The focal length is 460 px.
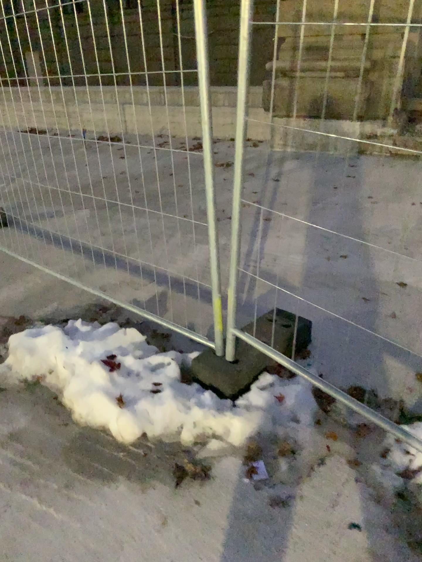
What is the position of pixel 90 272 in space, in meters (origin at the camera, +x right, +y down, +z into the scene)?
(-0.76, -0.02, 2.94)

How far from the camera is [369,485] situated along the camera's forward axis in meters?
1.64

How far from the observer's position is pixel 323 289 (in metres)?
3.02

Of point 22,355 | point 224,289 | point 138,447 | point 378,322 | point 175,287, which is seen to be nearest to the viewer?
point 138,447

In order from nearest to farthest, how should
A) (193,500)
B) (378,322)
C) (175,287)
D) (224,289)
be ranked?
(193,500), (224,289), (378,322), (175,287)

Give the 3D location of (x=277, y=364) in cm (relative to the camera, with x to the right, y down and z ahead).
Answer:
(32, 43, 222)

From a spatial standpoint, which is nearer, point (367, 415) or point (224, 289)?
point (367, 415)

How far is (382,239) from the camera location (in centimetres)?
369

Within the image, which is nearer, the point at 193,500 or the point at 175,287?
the point at 193,500

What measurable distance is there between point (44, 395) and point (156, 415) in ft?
2.02

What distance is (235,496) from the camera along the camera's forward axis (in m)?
1.62

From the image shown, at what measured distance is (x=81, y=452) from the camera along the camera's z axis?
1.84m

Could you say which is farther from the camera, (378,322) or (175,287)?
(175,287)

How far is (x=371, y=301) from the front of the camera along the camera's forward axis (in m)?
2.86

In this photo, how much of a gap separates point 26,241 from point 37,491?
206cm

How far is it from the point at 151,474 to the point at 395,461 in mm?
904

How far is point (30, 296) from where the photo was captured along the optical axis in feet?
10.3

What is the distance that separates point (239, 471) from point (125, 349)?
86 cm

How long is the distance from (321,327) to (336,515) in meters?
1.20

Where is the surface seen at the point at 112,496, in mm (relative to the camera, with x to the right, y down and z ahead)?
(-347, 784, 1644)

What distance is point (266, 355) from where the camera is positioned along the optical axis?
204 cm

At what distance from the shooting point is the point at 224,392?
2.06 meters

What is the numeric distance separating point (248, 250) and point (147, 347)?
1589 mm
